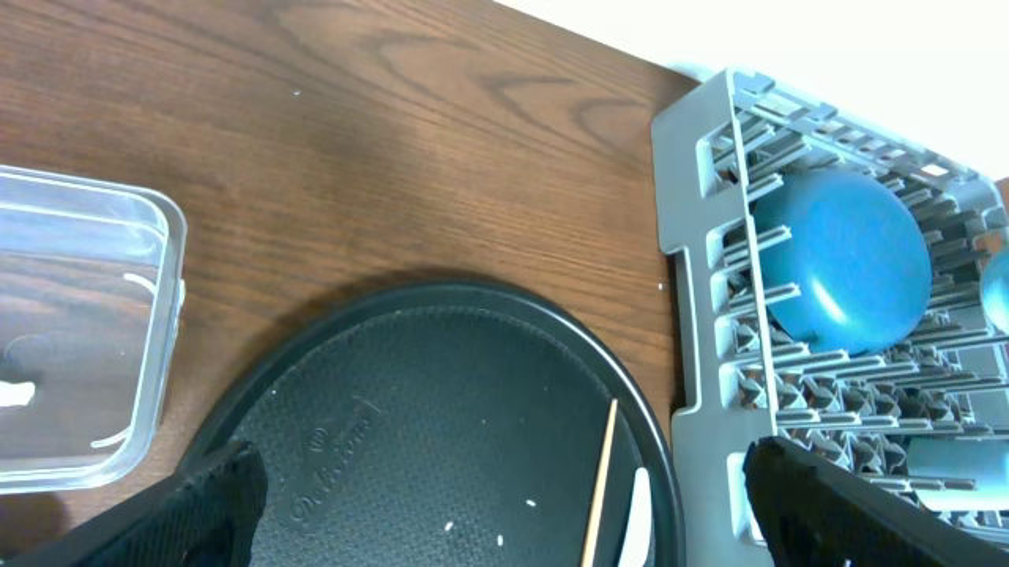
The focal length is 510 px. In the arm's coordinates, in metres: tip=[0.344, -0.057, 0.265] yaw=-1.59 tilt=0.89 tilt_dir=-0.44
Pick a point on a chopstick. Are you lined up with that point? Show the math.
Chopstick: pixel (610, 419)
Spot straight below the gripper: (316, 459)
Gap right in the image ≈ 0.227 m
Gap up in the image ≈ 0.032 m
Image right, in the arm's axes = (cos(yaw), sin(yaw)) = (cos(-1.59), sin(-1.59)) = (-0.019, -1.000)
Image up, in the arm's axes = (-sin(yaw), cos(yaw)) = (1.000, -0.019)
Move = gap right · image right + gap up · image up = 0.227 · (-0.019, -1.000) + 0.032 · (1.000, -0.019) = (0.028, -0.228) m
Goal = tip + move = (0.344, -0.057) + (0.028, -0.228) = (0.372, -0.285) m
Distance to move = √(0.028² + (-0.228)²) = 0.230 m
Lined up (within 0.02 m)? 0.230 ≥ 0.02, so no
